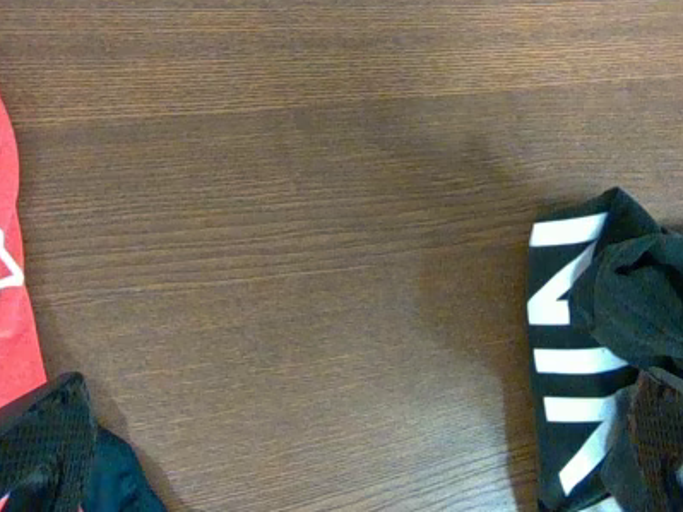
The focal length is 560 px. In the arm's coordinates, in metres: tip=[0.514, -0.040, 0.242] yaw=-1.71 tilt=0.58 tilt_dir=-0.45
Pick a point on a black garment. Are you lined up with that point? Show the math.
Black garment: pixel (118, 488)
Spot straight below the gripper: (281, 298)
Gap right in the image ≈ -0.085 m
Gap up in the image ≈ -0.104 m
Image right, in the arm's axes = (cos(yaw), sin(yaw)) = (cos(-1.71), sin(-1.71)) = (-0.139, -0.990)
Image up, in the arm's axes = (-sin(yaw), cos(yaw)) = (0.990, -0.139)
Move = gap right × image right + gap up × image up = -0.085 × (-0.139, -0.990) + (-0.104) × (0.990, -0.139) = (-0.091, 0.099) m
Goal = tip + move = (0.514, -0.040) + (-0.091, 0.099) = (0.423, 0.059) m
Length of the move = √((-0.091)² + 0.099²) = 0.134 m
Lined up (within 0.02 m)? 0.134 ≥ 0.02, so no
